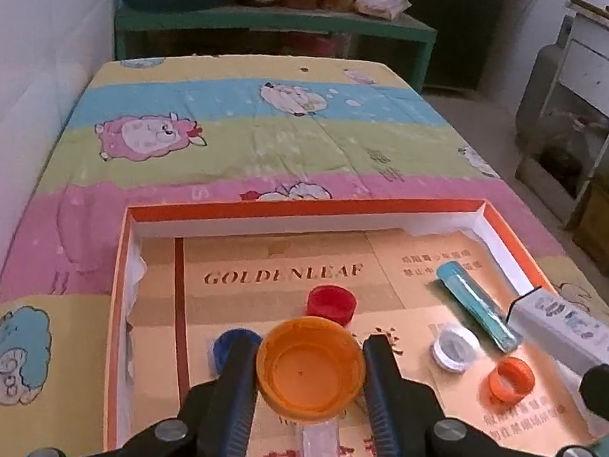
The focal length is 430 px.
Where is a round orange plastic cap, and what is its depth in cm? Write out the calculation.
Location: (307, 361)
Edges: (298, 318), (323, 421)
Apparent size = sqrt((323 - 298)^2 + (421 - 318)^2) = 106 px
Real size: about 3.0 cm
Distance from the camera = focal length * real size / apparent size = 430 * 3.0 / 106 = 12.2 cm
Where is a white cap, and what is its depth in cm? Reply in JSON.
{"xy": [455, 349], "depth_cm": 25.7}
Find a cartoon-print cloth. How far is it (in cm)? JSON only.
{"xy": [182, 127], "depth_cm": 44.8}
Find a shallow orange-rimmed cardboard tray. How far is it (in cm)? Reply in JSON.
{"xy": [202, 270], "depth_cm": 29.0}
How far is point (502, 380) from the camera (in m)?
0.25
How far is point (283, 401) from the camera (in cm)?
11.2
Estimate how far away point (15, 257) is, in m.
0.27
